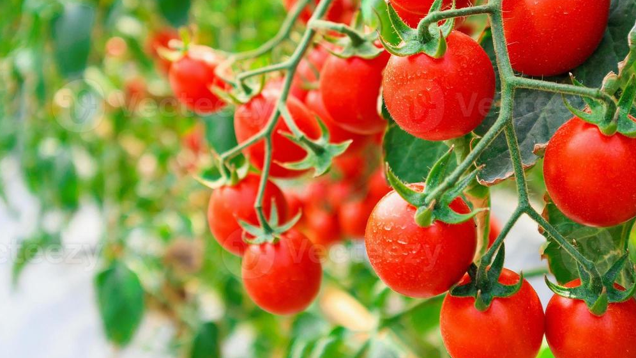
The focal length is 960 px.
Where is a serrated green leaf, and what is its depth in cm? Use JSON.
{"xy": [119, 301], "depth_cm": 67.6}
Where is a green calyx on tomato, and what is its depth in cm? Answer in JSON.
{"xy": [426, 191], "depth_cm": 25.1}
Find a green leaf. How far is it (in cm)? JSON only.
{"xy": [552, 106], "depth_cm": 26.2}
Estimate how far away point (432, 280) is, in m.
0.256
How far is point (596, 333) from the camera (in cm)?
25.2
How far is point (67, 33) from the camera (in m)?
0.686
